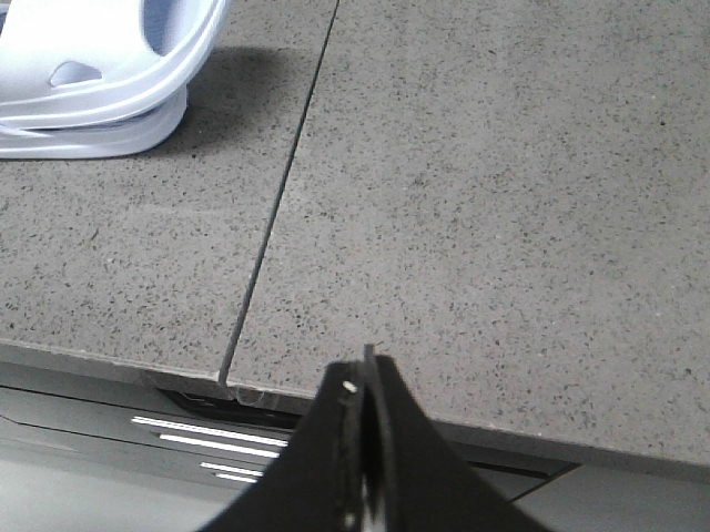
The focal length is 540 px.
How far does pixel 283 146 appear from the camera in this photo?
0.36 meters

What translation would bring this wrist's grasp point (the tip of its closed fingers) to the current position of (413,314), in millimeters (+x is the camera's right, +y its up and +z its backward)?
(31, -1, -181)

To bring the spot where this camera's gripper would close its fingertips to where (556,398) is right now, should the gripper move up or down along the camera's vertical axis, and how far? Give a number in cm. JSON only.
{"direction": "down", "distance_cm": 4.0}

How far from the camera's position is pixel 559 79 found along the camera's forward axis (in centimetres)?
38.8

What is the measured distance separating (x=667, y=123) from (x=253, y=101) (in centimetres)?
27.9

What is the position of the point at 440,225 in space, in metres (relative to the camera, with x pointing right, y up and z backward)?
(0.053, 0.016, -0.326)

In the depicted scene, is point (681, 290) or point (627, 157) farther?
point (627, 157)

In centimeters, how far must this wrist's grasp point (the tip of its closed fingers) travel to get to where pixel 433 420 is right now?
16.5

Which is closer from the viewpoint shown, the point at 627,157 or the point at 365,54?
the point at 627,157

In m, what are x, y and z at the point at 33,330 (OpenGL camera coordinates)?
(-0.173, -0.042, -0.299)

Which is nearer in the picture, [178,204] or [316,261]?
[316,261]

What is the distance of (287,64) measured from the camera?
1.325 ft

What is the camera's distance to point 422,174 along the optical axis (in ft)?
1.14

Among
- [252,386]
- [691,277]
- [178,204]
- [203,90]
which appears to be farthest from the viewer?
[203,90]

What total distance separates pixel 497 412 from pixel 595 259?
0.356 ft

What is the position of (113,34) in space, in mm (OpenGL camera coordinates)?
(-131, 120, -303)

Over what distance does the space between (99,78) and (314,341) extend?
0.19 meters

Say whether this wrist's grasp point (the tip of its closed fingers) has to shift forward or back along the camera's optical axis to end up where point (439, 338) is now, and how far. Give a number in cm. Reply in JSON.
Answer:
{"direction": "forward", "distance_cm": 17.3}

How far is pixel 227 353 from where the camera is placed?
29.0cm

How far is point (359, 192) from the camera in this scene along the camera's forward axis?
0.34 meters

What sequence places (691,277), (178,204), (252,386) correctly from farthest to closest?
(178,204), (691,277), (252,386)

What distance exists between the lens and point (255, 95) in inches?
15.24

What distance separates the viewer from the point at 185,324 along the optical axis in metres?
0.30

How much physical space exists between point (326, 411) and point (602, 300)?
251 mm

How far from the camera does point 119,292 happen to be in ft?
1.02

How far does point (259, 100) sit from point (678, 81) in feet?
0.96

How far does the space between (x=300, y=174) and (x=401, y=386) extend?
0.27m
